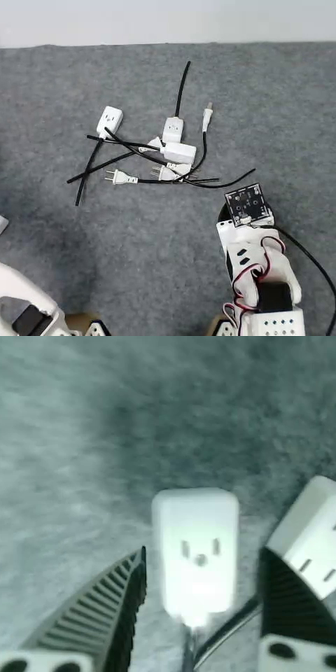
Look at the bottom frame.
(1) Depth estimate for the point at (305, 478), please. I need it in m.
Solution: 0.131 m
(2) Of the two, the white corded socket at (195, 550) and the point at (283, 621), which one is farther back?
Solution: the white corded socket at (195, 550)
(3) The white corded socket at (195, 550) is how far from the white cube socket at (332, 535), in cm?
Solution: 5.3 cm
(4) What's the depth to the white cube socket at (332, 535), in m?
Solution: 0.119 m
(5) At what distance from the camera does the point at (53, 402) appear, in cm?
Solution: 11.9 cm
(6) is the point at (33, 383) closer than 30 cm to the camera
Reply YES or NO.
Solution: YES
